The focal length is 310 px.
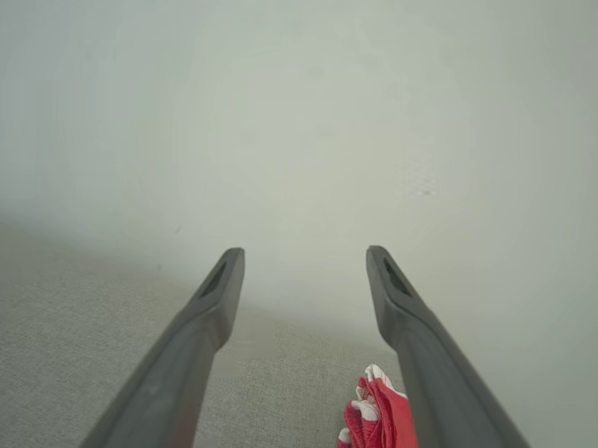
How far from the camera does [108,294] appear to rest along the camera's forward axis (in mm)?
362

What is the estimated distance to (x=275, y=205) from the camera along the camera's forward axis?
508 millimetres

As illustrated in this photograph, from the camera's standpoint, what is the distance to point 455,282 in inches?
19.29

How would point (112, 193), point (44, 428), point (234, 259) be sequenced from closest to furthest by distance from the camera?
point (234, 259), point (44, 428), point (112, 193)

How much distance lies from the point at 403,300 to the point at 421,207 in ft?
1.383

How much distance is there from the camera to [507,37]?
0.396 meters

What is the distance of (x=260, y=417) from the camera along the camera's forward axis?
10.25 inches

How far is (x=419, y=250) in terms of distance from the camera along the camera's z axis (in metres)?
0.486

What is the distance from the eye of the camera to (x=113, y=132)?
519 mm

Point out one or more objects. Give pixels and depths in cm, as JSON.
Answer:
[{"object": "garment", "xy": [381, 411], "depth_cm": 23.2}]

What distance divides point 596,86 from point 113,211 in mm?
780

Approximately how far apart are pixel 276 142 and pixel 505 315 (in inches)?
19.16

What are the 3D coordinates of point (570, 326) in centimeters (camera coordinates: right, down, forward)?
(47.3, 17.8, 47.4)

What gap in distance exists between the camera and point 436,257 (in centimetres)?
48.5

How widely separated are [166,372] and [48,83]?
648 mm

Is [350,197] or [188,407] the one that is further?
[350,197]

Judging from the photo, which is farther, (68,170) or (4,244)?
(68,170)

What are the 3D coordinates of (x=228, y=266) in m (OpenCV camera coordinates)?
(-0.022, 0.014, 0.096)
